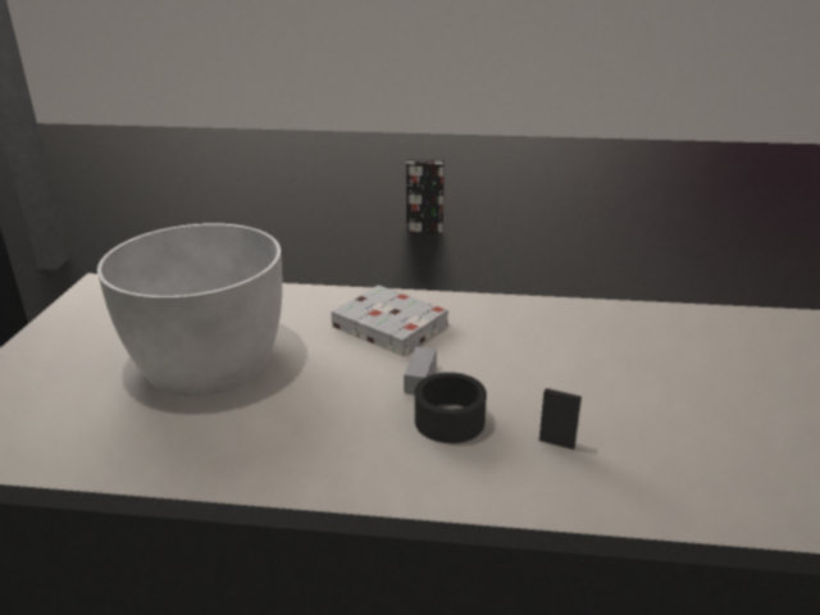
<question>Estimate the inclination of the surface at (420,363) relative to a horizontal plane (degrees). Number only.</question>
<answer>0</answer>
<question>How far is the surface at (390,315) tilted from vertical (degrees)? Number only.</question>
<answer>90</answer>
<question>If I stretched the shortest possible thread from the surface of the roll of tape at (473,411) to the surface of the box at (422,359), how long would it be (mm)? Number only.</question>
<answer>17</answer>
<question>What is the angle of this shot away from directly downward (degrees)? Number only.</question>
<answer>62</answer>
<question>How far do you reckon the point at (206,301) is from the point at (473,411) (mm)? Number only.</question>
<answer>374</answer>
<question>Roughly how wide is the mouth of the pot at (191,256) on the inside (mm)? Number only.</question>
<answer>244</answer>
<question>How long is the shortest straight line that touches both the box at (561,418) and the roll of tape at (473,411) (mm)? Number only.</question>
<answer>74</answer>
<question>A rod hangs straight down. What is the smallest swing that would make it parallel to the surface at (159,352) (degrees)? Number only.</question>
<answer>10</answer>
